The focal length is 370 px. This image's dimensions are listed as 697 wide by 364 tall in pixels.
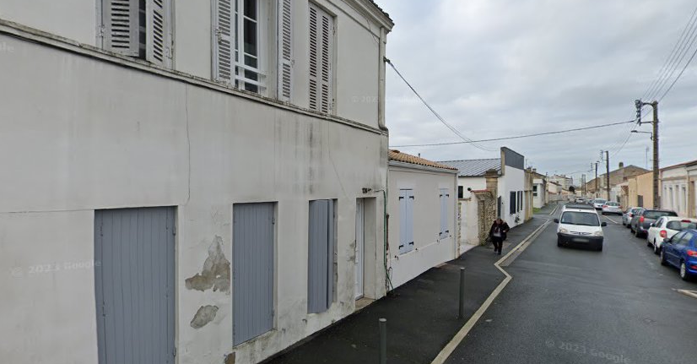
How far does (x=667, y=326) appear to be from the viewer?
271 inches

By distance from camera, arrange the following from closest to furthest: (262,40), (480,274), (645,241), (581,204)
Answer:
(262,40), (480,274), (645,241), (581,204)

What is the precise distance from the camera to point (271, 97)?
5.36 metres

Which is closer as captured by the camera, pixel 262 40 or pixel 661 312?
pixel 262 40

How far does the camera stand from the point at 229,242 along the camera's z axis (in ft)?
14.8

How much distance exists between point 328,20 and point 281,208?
3673 mm

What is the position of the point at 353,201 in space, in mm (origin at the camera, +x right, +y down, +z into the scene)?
(73, 382, 7131)

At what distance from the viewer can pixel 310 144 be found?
5941mm

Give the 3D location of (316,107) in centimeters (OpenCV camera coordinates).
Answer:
(-57, -129, 638)

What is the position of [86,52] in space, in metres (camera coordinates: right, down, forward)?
(-2.36, -1.16, 3.20)

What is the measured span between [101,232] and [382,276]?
19.4 feet

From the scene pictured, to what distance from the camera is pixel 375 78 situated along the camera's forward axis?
8208mm

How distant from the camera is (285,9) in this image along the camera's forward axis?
5.55 metres

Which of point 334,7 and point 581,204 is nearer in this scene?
point 334,7

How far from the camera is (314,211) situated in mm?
6097

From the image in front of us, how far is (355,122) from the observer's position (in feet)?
23.9

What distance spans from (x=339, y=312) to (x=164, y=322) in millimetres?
3509

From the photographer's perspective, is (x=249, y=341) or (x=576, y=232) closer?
(x=249, y=341)

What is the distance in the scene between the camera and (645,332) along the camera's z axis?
6569 millimetres

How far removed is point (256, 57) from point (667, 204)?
34378mm

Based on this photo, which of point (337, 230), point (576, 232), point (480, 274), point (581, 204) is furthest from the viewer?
point (581, 204)

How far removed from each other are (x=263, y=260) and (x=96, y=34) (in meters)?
3.30

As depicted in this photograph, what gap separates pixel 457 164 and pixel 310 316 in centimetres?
2512
